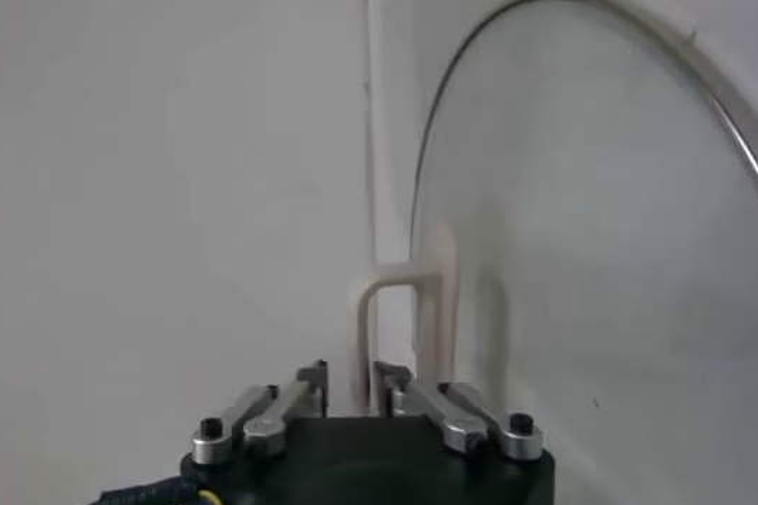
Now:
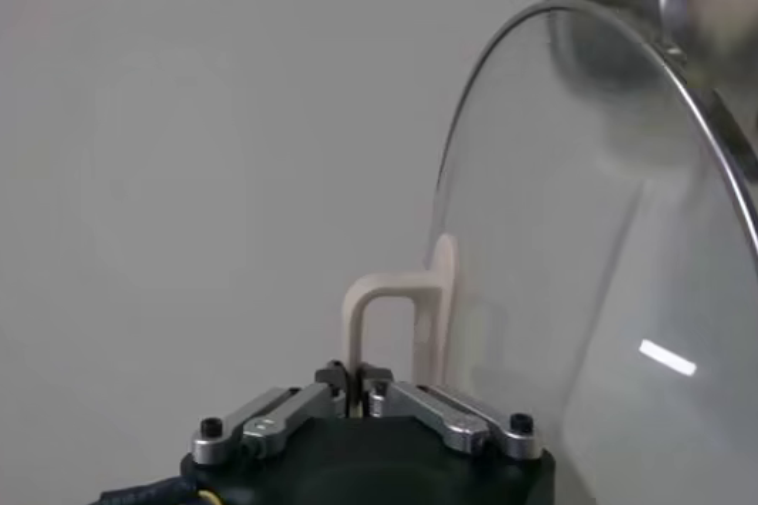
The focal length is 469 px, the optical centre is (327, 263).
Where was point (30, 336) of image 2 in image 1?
out of view
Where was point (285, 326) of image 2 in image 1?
[46, 327]
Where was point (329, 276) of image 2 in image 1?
[76, 260]
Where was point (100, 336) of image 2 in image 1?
out of view
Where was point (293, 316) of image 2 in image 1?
[52, 313]
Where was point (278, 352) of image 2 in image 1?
[48, 358]
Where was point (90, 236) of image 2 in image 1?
out of view
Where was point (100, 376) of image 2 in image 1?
out of view
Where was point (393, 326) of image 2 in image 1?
[163, 300]
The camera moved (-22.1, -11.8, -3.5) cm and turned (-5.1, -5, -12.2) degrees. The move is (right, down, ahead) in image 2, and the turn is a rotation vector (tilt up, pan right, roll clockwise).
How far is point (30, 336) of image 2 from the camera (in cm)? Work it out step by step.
Match in image 1: out of view, so can't triangulate
Depth: about 59.9 cm
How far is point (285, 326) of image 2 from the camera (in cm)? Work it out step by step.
Match in image 1: (46, 327)
Lens distortion: small
Without the rotation = (46, 327) rotated by (5.1, 5, 12.2) degrees = (97, 230)
Parallax in x = 97 - 285 = -188 px
Pixels from centre = 97 - 327 = -230 px
Depth = (focal length * move right - pixels from centre * move ahead) / parallax = (469 * (-22.1) - (-230) * (-3.5)) / (-188) = (-10364.9 - 805) / (-188) = -11169.9 / (-188) = 59.4 cm
